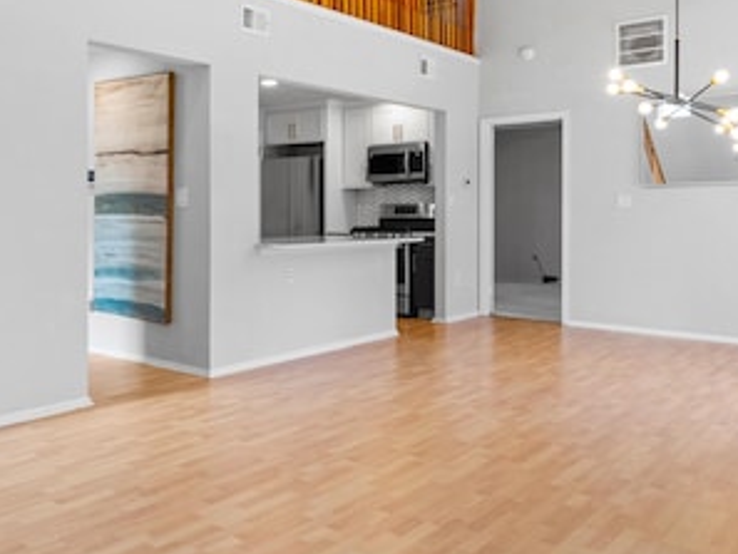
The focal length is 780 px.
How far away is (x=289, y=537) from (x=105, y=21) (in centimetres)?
305

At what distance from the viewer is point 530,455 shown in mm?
3753

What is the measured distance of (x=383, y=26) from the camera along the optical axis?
6695 mm

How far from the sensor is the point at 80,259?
4.24 m

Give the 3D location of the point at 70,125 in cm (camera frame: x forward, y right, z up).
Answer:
(411, -167, 85)

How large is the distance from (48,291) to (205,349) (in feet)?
4.28

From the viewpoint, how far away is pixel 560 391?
16.7 feet

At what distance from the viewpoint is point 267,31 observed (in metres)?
5.36

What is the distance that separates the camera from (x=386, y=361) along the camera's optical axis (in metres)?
5.84

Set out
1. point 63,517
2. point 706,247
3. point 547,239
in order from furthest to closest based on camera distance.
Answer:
point 547,239
point 706,247
point 63,517

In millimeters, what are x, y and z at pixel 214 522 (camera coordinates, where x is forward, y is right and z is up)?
(2835, -564, -874)

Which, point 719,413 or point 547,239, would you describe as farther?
point 547,239

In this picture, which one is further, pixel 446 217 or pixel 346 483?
pixel 446 217

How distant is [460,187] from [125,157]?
362 cm

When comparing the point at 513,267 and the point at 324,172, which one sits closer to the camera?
the point at 324,172

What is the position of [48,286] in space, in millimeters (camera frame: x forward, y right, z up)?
(4074, -1754, -56)

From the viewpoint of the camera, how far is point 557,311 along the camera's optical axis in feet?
27.9

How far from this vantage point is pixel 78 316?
13.9ft

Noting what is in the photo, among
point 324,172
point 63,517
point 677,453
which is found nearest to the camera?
point 63,517

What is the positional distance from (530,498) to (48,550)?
5.91 feet

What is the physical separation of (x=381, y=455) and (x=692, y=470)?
133 cm

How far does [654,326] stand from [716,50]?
2.44 m

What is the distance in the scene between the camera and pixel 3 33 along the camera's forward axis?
3717 mm
